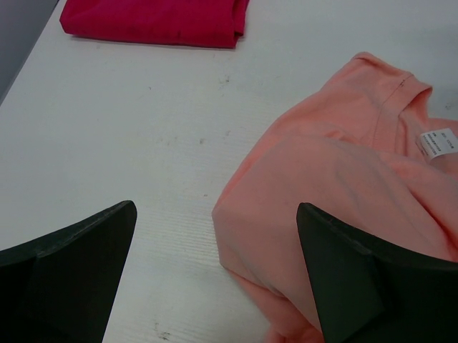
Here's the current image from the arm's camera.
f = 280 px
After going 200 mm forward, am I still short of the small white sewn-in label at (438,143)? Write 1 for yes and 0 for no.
0
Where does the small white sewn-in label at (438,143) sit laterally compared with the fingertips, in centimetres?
18.6 cm to the right or so.
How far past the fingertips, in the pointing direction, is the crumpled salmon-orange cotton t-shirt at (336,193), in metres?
It's 0.030 m.
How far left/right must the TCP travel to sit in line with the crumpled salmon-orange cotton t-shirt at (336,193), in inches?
Should be 3.2 in to the right.
